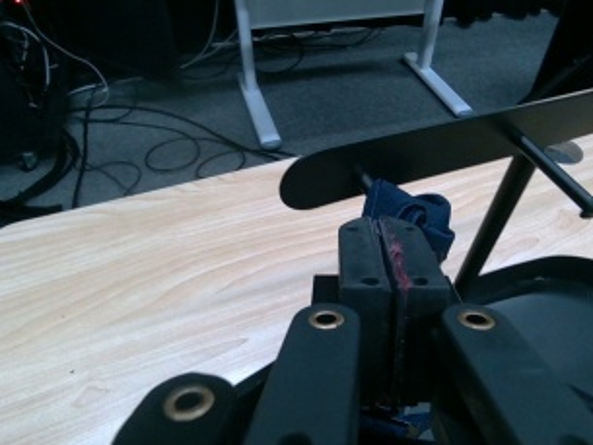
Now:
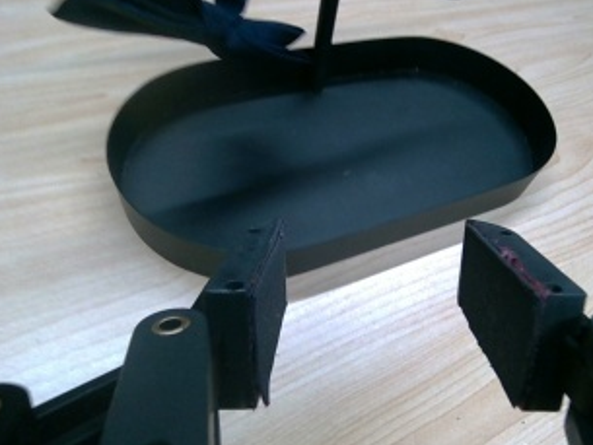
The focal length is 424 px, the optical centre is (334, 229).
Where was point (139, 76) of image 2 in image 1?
[276, 311]
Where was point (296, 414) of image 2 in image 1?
out of view
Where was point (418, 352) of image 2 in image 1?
out of view
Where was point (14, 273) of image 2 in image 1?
out of view
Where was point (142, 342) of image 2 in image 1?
on the gripper
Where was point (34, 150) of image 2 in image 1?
hidden
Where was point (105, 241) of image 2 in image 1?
out of view
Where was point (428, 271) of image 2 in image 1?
out of view
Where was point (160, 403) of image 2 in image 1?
on the gripper
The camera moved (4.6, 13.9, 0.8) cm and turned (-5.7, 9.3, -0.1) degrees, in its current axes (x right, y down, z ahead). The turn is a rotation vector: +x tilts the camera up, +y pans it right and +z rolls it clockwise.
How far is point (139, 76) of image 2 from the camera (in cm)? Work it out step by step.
Match in image 1: (276, 311)
Lens distortion: small
Corrected for the turn = (276, 311) rotated by (5.7, -9.3, 0.1) degrees = (205, 270)
Shift in y = 270 - 76 = 194 px
Pixels from centre = 270 - 229 = 41 px
Depth = (focal length · move down - pixels from centre · move ahead) / shift = (424 · 13.9 - 41 · 0.8) / 194 = (5893.6 - 32.8) / 194 = 5860.8 / 194 = 30.2 cm
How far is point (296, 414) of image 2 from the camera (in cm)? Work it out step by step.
Match in image 1: out of view, so can't triangulate
Estimated depth ≈ 18.8 cm
